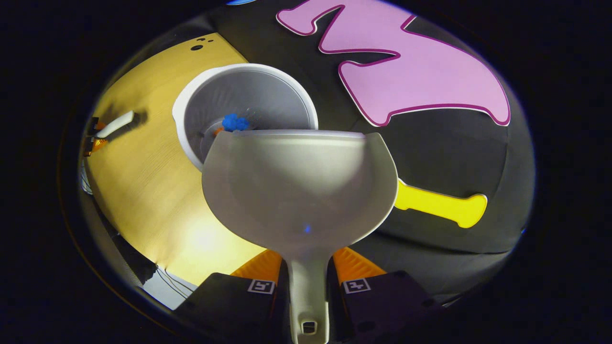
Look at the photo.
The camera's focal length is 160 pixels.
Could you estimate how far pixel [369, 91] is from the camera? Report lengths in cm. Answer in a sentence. In camera coordinates, pixel [369, 91] has a depth of 19 centimeters.
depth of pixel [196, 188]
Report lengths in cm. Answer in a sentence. The distance between the lens and pixel [196, 188] is 32 centimeters.
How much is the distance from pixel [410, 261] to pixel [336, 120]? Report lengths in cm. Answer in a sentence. A string stretched from pixel [410, 261] to pixel [336, 120] would measure 74 centimeters.
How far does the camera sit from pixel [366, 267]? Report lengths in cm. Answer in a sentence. The distance from the camera to pixel [366, 267] is 9 centimeters.
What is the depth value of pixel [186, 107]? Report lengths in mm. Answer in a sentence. Pixel [186, 107] has a depth from the camera of 132 millimeters.
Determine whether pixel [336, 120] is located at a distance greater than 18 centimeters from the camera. Yes
